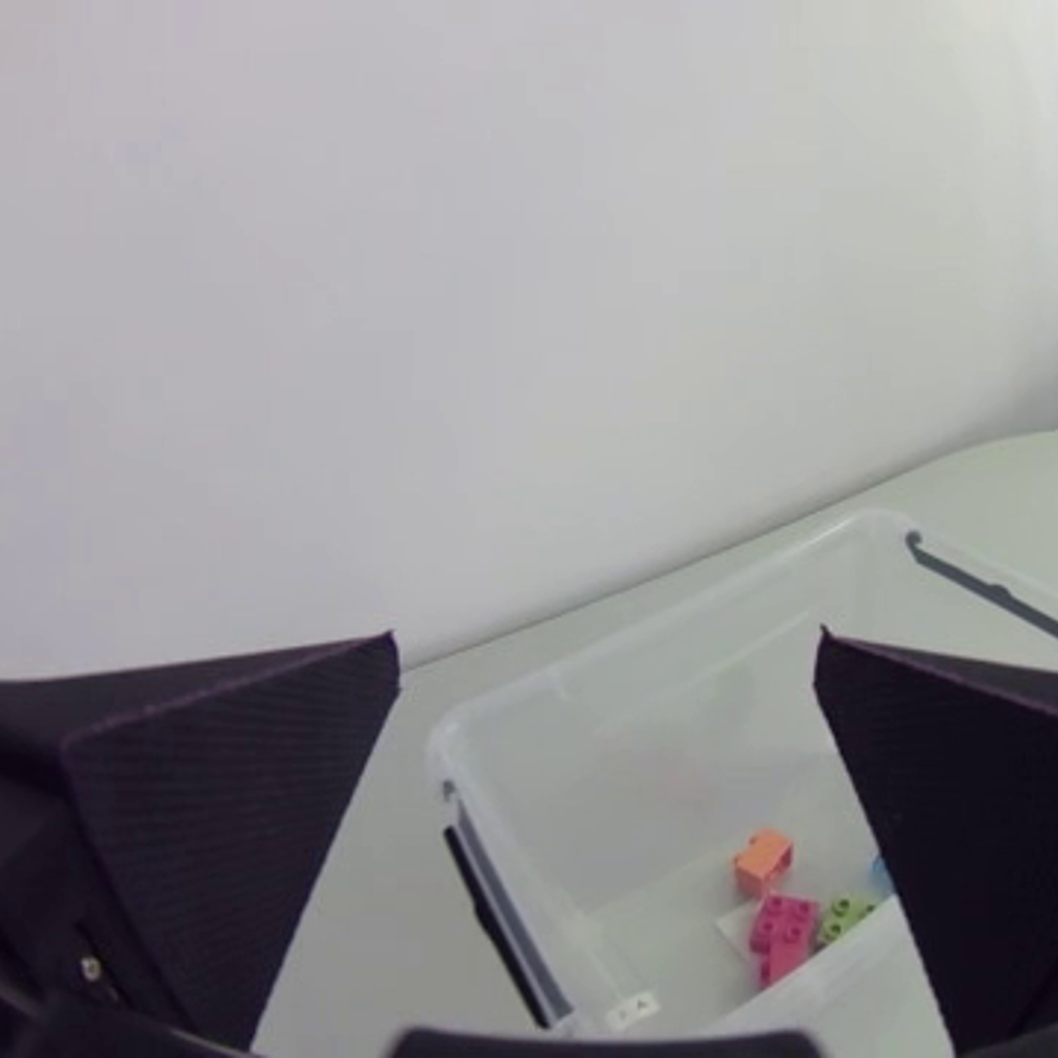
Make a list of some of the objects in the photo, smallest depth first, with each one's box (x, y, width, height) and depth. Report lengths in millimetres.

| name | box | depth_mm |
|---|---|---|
| green toy block | [817, 896, 59, 53] | 287 |
| pink toy block | [749, 893, 71, 62] | 295 |
| orange toy block | [735, 829, 59, 70] | 322 |

